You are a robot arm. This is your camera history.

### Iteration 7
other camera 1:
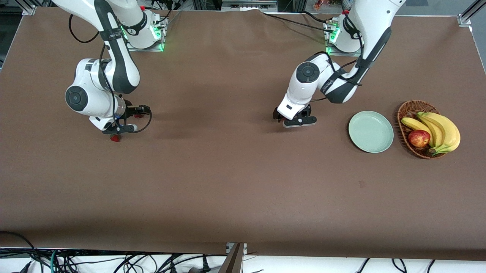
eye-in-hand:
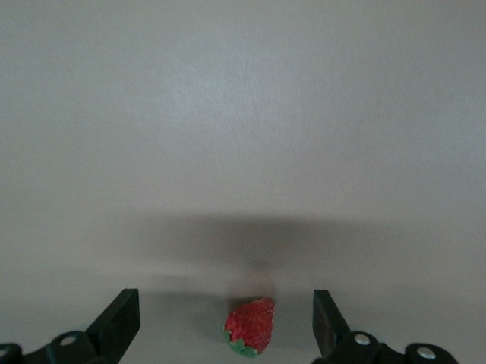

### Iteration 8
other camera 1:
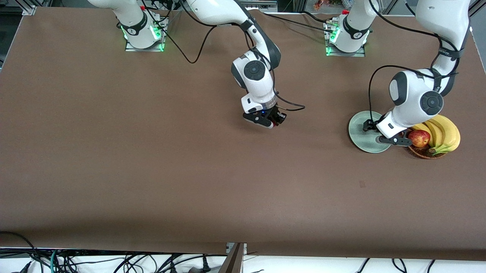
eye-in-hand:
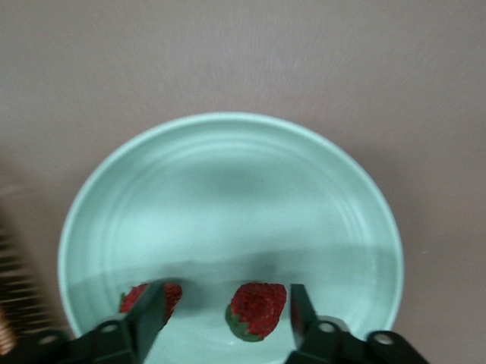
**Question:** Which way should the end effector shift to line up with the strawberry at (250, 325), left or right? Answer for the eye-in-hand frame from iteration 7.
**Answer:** right

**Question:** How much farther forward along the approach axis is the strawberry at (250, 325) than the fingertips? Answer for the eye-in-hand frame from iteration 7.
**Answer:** 0.6 centimeters

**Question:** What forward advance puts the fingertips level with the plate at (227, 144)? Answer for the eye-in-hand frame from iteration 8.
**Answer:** 1.3 centimeters

